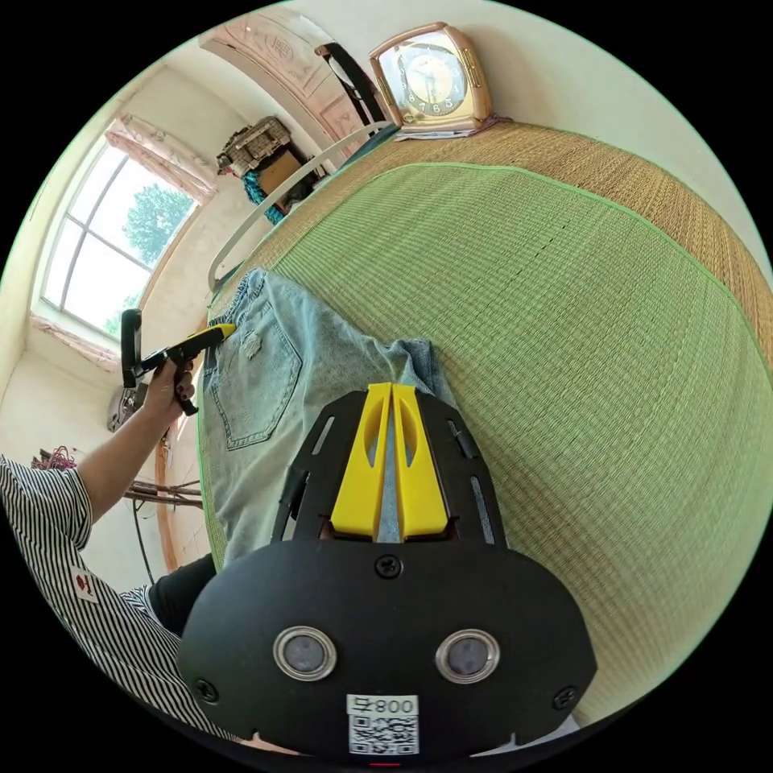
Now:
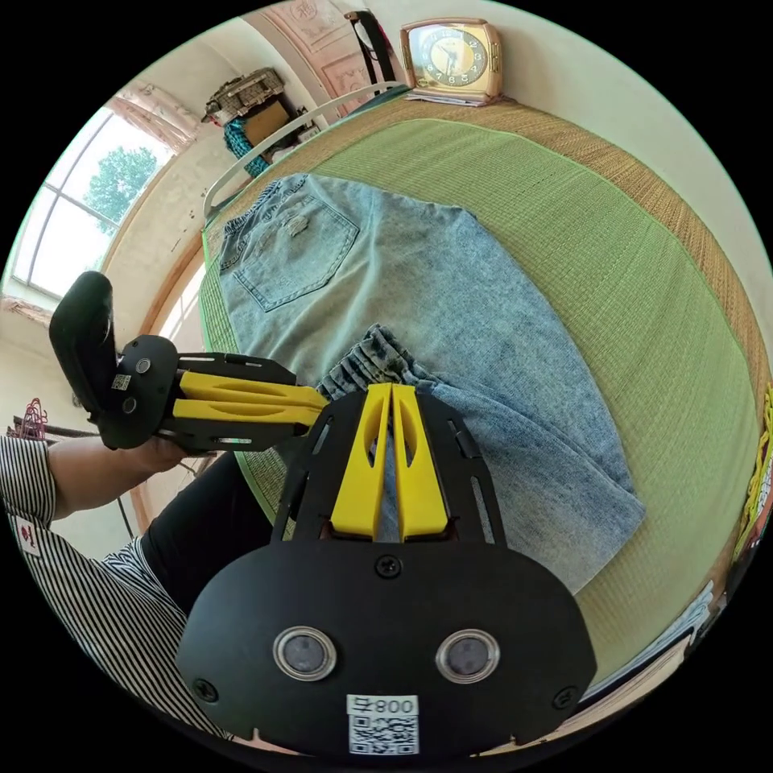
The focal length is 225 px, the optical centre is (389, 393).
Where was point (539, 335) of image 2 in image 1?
hidden
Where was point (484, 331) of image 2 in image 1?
hidden
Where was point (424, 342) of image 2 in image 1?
hidden
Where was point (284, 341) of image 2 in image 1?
[238, 492]
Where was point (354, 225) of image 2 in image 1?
[296, 356]
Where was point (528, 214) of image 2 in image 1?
[521, 322]
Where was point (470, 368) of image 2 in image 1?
hidden
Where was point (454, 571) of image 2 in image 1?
on the gripper
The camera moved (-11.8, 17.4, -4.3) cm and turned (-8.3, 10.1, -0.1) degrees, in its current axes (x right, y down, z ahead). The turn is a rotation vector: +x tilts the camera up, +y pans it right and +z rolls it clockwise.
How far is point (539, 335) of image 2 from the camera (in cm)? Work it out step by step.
Same point in image 1: hidden, so can't triangulate
Depth by eye ≈ 19.9 cm
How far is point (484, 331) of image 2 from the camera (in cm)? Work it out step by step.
Same point in image 1: hidden, so can't triangulate
Depth by eye ≈ 21.9 cm
